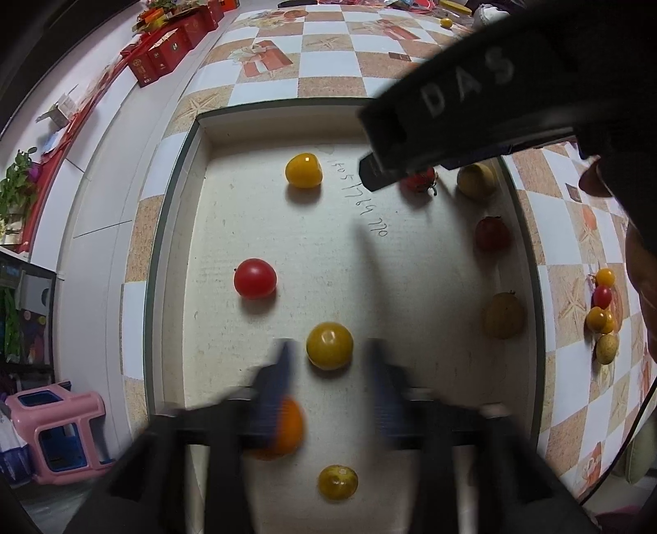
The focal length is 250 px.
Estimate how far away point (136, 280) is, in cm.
13.7
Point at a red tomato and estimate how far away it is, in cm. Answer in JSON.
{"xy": [254, 280], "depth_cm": 12.0}
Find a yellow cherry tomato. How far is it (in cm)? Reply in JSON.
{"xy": [302, 169], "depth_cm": 13.4}
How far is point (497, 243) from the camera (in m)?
0.129
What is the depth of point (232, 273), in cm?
13.9
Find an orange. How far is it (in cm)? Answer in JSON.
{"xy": [290, 427], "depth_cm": 10.0}
